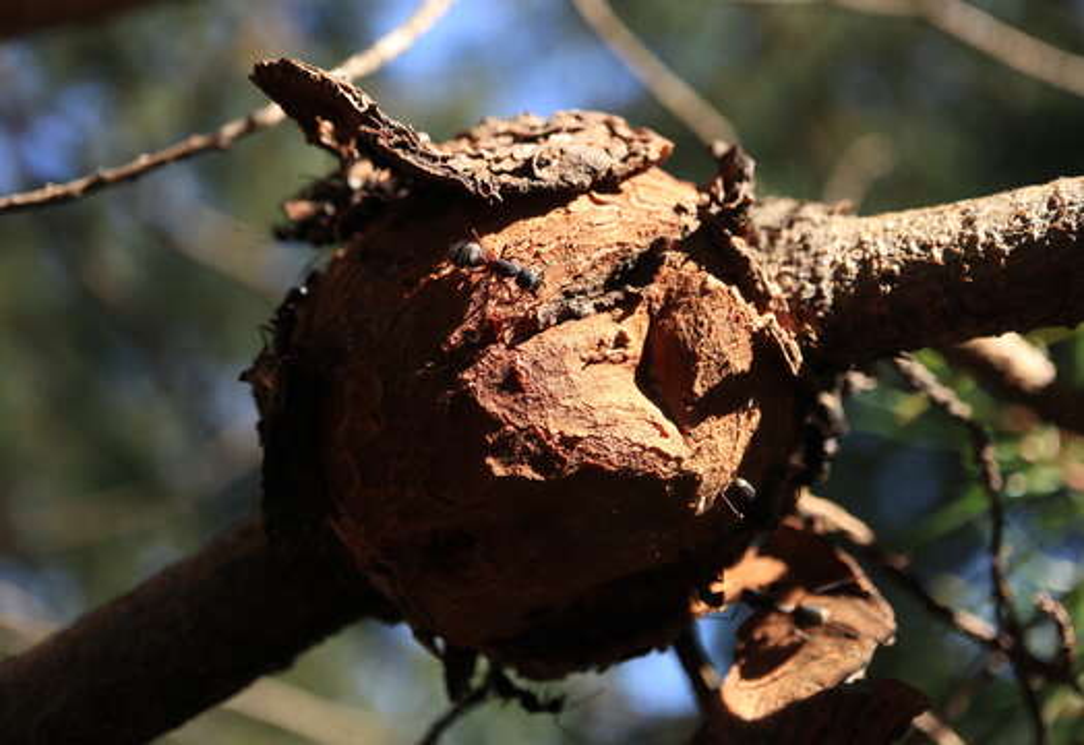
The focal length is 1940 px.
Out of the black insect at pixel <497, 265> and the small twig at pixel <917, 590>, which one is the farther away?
My answer is the small twig.
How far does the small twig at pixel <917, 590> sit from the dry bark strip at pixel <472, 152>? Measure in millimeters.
Roughly 74 millimeters.
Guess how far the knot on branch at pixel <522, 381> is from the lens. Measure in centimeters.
Roughly 18.5 centimeters from the viewpoint.
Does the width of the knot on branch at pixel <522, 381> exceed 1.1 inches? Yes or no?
Yes.
